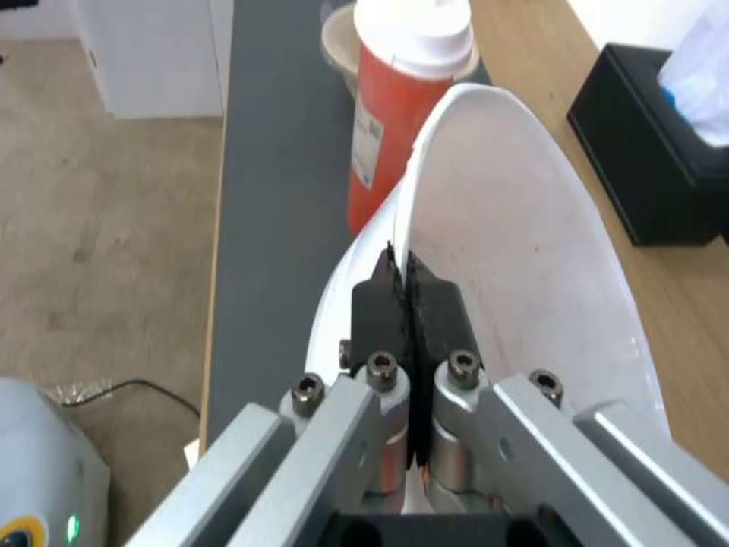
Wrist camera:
Q1. the point at (245, 120) further from lens than the white round bowl @ (517, 250)
Answer yes or no.
A1. Yes.

Q2. Is the distance from the camera to the black tissue box @ (654, 159) greater than the distance to the point at (298, 336)? Answer yes or no.
A2. Yes.

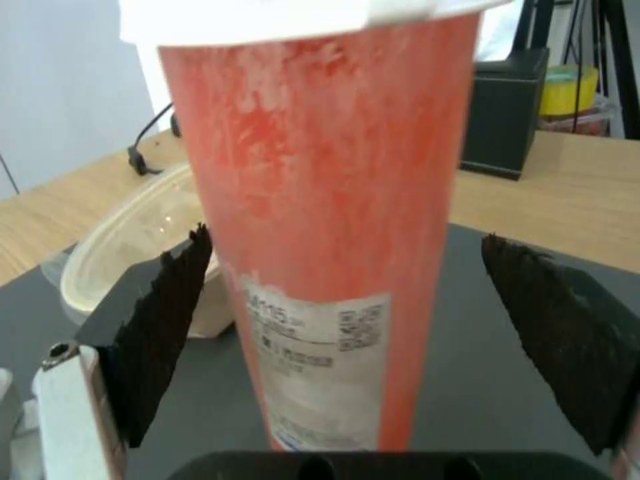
Q3. the point at (545, 216) further from lens than the cup @ (327, 201)
Answer yes or no.
A3. Yes.

Q4. Is the distance from the camera to the point at (47, 296) greater than the distance to the point at (260, 209)? Answer yes or no.
A4. Yes.

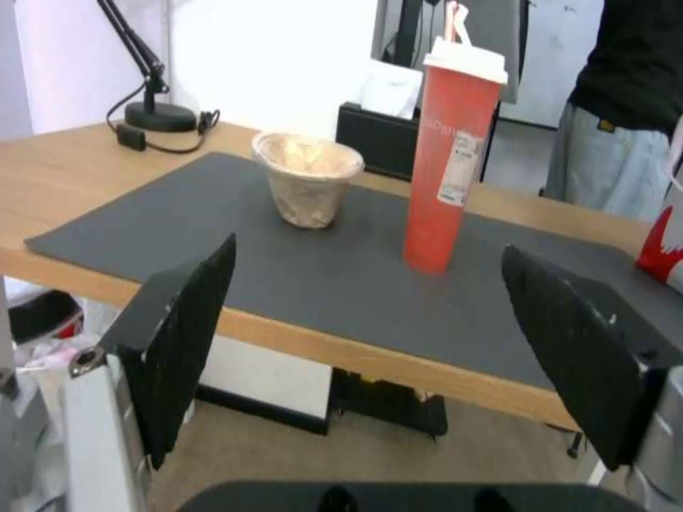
Q5. the point at (356, 399) further from lens than the cup @ (447, 156)
Answer yes or no.
A5. Yes.

Q6. Is the distance from the camera to the point at (60, 210) greater than the distance to the point at (111, 288)? Answer yes or no.
A6. Yes.

